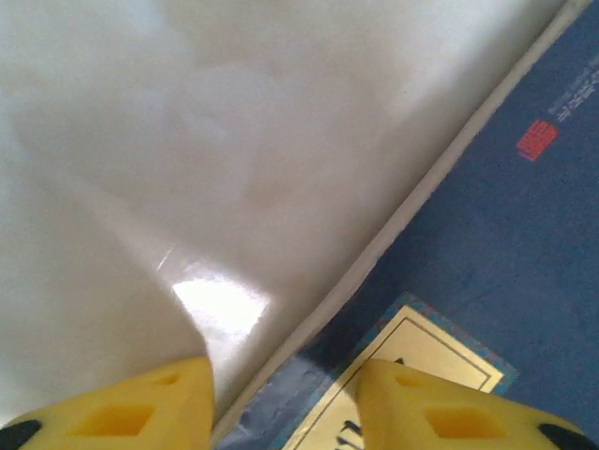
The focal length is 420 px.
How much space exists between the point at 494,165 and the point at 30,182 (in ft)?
0.32

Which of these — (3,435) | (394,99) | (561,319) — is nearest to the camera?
(3,435)

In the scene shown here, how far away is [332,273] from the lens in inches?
3.81

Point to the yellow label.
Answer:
[429,357]

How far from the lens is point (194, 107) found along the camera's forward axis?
7.1cm

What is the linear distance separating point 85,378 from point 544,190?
115 mm

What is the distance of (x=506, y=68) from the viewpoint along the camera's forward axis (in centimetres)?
8.9

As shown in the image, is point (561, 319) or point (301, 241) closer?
point (301, 241)

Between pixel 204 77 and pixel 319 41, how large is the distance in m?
0.02

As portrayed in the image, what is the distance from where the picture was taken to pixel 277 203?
8.4 cm

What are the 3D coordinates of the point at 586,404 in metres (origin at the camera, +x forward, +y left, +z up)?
(0.121, -0.081, -0.050)

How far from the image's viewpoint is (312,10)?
7.1cm

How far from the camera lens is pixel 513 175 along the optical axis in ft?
0.34

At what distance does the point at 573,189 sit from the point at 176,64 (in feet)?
0.32

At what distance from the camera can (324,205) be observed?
0.09m

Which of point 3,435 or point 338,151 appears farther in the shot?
point 338,151

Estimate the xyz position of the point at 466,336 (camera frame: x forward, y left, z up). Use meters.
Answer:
(0.110, -0.043, -0.029)

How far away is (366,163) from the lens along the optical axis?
0.09 meters
